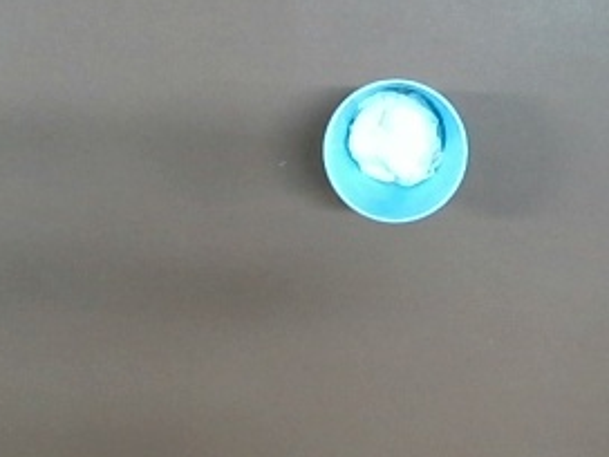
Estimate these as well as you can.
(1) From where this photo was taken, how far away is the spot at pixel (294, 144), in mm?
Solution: 551 mm
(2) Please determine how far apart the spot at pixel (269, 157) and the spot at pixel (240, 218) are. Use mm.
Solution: 44 mm
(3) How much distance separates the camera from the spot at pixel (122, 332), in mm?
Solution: 592 mm
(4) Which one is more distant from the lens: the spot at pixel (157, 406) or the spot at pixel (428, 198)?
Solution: the spot at pixel (157, 406)
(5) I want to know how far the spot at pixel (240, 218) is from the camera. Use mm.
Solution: 565 mm
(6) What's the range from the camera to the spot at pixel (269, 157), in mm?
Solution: 554 mm
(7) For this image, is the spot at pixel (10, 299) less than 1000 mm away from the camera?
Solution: yes
